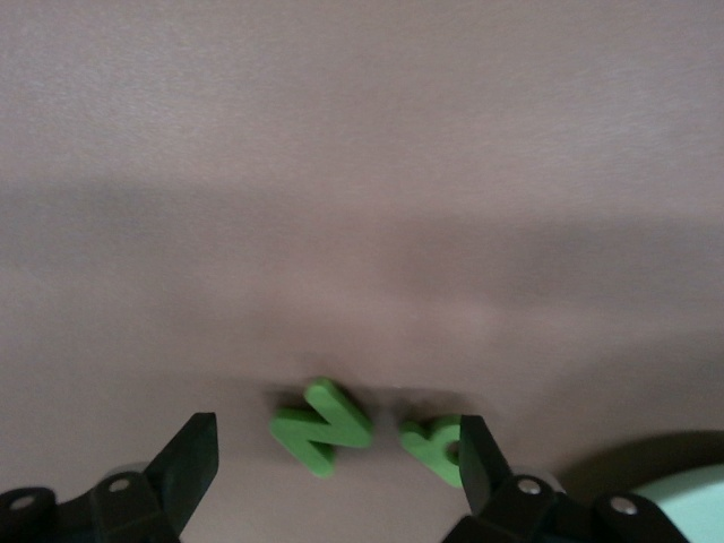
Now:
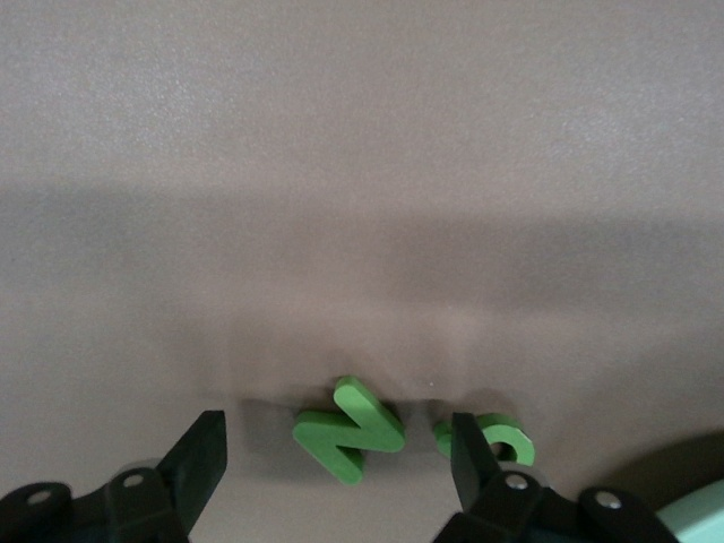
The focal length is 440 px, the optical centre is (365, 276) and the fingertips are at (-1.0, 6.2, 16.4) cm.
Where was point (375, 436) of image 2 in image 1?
[343, 432]
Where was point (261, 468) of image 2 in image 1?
[240, 459]
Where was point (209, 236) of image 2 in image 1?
[207, 230]
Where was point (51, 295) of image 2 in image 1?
[54, 282]
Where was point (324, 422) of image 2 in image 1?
[297, 419]
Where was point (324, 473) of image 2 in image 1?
[296, 463]
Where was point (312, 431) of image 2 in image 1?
[286, 427]
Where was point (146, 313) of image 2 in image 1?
[141, 304]
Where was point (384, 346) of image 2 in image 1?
[361, 346]
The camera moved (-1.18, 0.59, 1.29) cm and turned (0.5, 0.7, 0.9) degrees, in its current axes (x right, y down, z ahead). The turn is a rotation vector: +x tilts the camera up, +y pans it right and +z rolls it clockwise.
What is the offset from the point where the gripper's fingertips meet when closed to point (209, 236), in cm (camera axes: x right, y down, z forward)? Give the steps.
Match in image 1: (207, 230)
Lens distortion: small
With the camera's turn undone = (207, 230) rotated by (-0.5, -0.7, -0.9) degrees = (200, 236)
Parallax in x = 200 - 209 = -9 px, too small to triangulate
Estimated depth ≈ 14.6 cm
Right of the camera = (x - centre x) × depth / focal length = (209 - 365) × 14.6 / 440 = -5.2 cm
Down from the camera = (y - centre y) × depth / focal length = (236 - 276) × 14.6 / 440 = -1.3 cm
From the fingertips = (right, down, depth) - fingertips = (-5.2, -1.3, 14.6) - (-1.0, 6.2, 16.4) = (-4.2, -7.5, -1.8) cm
Would closing now pinch that exact spot? no
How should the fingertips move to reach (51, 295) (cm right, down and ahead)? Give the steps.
Match in image 1: (54, 282)
Lens distortion: small
With the camera's turn undone = (54, 282) rotated by (-0.5, -0.7, -0.9) degrees = (46, 291)
Parallax in x = 46 - 51 = -5 px, too small to triangulate
Estimated depth ≈ 15.2 cm
Right of the camera ≈ -11.0 cm
Down from the camera ≈ 0.7 cm
From the fingertips = (right, down, depth) - fingertips = (-11.0, 0.7, 15.2) - (-1.0, 6.2, 16.4) = (-10.0, -5.5, -1.2) cm
Would closing now pinch that exact spot? no
